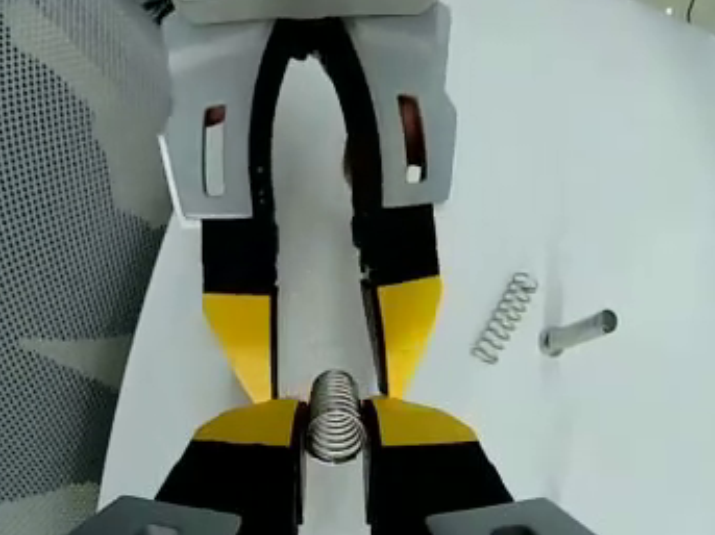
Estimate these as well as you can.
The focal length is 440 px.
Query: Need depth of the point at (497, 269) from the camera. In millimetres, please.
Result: 244 mm
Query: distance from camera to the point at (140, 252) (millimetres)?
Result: 259 mm
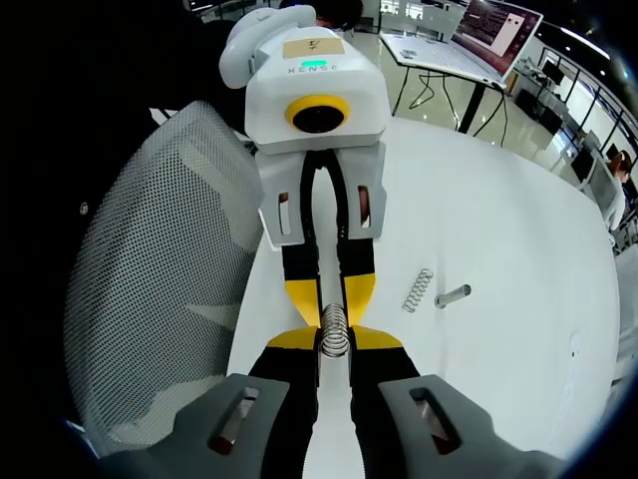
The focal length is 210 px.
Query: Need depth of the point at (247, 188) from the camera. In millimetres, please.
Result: 268 mm
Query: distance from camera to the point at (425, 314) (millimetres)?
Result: 208 mm
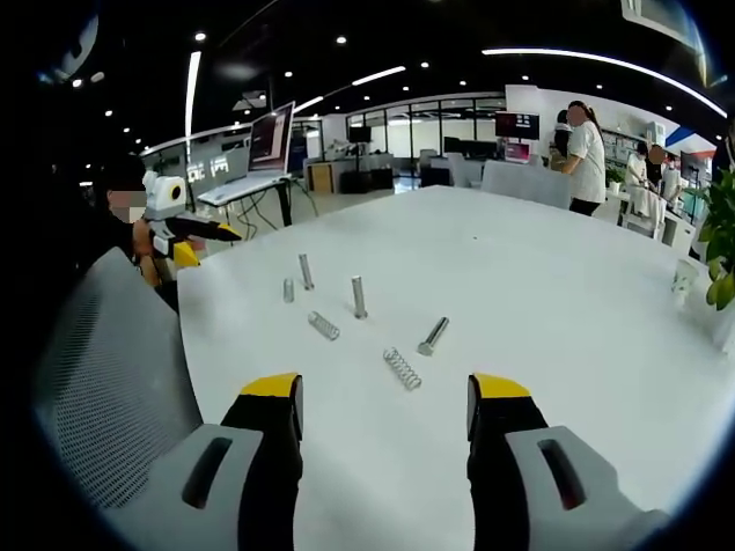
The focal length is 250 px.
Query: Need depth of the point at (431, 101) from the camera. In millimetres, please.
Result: 4359 mm
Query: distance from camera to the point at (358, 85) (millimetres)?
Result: 4203 mm
